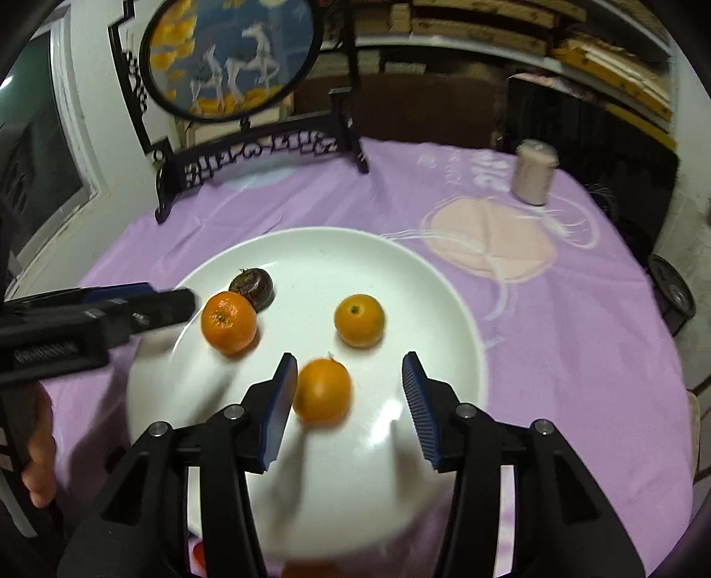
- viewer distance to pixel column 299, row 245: 25 cm.
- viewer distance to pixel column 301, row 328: 21 cm.
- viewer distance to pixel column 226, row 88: 32 cm.
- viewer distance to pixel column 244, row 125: 38 cm.
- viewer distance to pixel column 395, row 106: 87 cm.
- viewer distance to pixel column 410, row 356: 11 cm.
